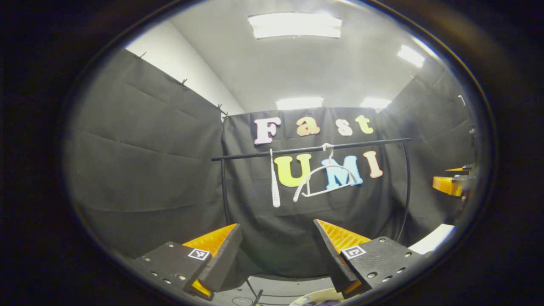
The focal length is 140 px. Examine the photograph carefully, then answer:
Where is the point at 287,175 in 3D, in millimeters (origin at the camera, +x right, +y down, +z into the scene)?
(137, 213, 1183)

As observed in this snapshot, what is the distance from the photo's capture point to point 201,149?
102.9cm

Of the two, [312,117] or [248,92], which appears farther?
[248,92]

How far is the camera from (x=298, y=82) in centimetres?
232.9

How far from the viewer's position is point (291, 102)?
3077 millimetres

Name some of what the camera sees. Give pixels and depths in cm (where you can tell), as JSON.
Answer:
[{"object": "black rail", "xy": [310, 149], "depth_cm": 52.4}, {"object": "purple clothes", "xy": [323, 305]}]

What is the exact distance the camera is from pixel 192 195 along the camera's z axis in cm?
82.1

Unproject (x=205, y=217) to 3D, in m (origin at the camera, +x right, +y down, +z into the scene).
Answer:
(-0.525, 0.556, 0.863)

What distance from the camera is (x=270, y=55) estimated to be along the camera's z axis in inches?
60.69

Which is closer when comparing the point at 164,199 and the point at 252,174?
the point at 164,199

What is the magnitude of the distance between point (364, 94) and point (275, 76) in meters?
2.345

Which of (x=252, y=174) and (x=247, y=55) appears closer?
(x=252, y=174)

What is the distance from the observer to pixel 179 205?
680 mm

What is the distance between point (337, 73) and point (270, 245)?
3.094m

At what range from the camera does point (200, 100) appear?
106.7 centimetres

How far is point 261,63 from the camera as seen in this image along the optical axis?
172.0 cm

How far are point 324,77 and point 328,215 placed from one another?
262.1cm

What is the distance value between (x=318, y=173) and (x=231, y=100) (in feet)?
7.593
